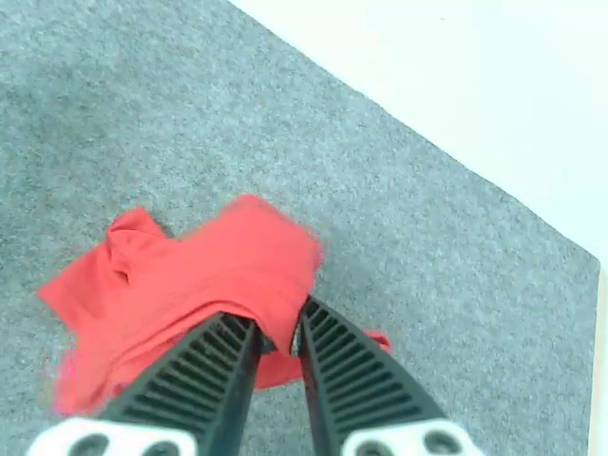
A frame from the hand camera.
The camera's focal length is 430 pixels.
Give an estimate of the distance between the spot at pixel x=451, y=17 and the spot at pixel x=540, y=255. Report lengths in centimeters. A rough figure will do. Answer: 32 cm
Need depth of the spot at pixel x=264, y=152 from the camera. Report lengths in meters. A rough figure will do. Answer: It's 0.44 m away.
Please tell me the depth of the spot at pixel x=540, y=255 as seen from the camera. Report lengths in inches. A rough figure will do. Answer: Its depth is about 22 in.
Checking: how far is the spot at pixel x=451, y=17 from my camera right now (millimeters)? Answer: 397 mm, roughly.
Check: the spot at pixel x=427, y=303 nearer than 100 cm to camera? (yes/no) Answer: yes
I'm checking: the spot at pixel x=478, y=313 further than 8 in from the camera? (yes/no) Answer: yes
